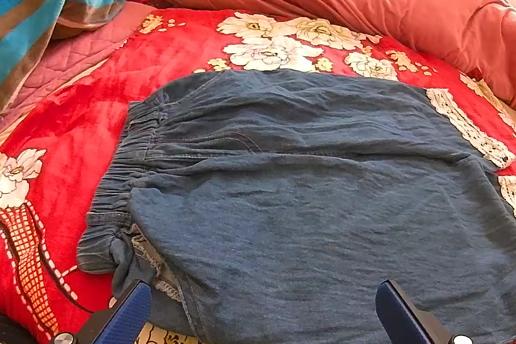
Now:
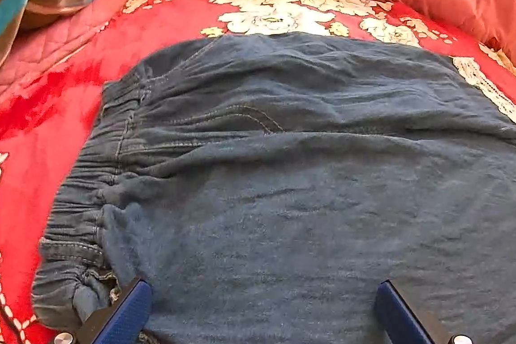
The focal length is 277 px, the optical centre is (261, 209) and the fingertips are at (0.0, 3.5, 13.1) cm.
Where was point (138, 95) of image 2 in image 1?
[158, 116]
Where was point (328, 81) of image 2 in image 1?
[304, 113]
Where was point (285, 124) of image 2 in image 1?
[264, 147]
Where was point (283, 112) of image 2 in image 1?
[263, 138]
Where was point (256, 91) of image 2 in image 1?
[245, 121]
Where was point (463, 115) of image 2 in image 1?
[412, 143]
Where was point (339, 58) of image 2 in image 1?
[314, 94]
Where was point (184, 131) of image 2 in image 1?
[192, 147]
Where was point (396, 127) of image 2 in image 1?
[349, 152]
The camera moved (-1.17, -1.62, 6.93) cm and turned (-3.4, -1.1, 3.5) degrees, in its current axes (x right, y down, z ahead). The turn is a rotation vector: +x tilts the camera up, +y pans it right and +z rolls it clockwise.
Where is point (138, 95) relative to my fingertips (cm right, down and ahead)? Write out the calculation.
In image 1: (158, 116)
Lens distortion: too large to triangulate
Depth ~ 18.9 cm
Right of the camera ~ -9.6 cm
Down from the camera ~ -8.9 cm
From the fingertips = (right, down, depth) - fingertips = (-9.6, -8.9, 18.9) - (0.0, 3.5, 13.1) = (-9.6, -12.4, 5.8) cm
If I closed now, would that point be between the fingertips? no
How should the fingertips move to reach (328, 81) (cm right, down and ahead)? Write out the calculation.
In image 1: (304, 113)
Lens distortion: too large to triangulate
Depth ~ 20.1 cm
Right of the camera ~ 5.5 cm
Down from the camera ~ -10.3 cm
From the fingertips = (right, down, depth) - fingertips = (5.5, -10.3, 20.1) - (0.0, 3.5, 13.1) = (5.5, -13.8, 7.0) cm
If I closed now, would that point be between the fingertips? no
